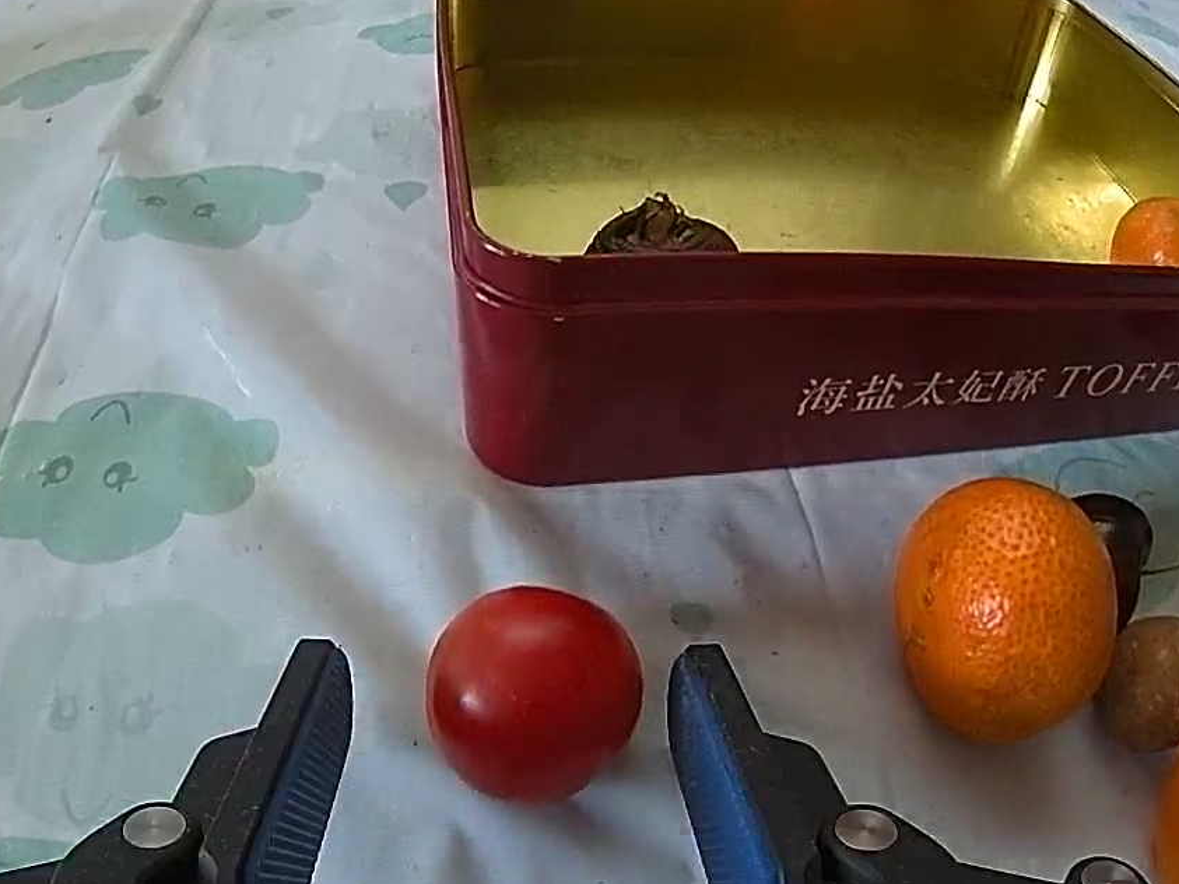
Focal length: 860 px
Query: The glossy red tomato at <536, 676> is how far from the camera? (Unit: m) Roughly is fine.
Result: About 0.11 m.
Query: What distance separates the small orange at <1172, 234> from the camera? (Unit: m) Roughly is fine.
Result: About 0.18 m.
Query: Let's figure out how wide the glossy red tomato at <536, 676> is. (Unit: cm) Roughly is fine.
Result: About 3 cm.
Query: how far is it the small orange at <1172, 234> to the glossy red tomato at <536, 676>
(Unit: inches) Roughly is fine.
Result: About 8 in.
